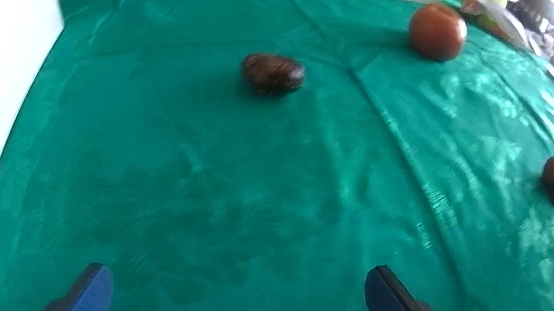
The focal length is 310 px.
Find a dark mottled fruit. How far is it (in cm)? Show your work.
Pixel: (273, 75)
Edge pixels: (242, 70), (304, 78)
Span in pixels = √((304 − 242)² + (78 − 70)²) = 63 px
True span ≈ 4.3 cm
Depth = focal length × true span ÷ span in pixels = 310 × 4.3 ÷ 63 = 21.2 cm
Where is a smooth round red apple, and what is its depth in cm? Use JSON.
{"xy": [437, 27], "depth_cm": 24.8}
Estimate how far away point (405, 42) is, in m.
0.297
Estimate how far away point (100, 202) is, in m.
0.157
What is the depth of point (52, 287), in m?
0.125
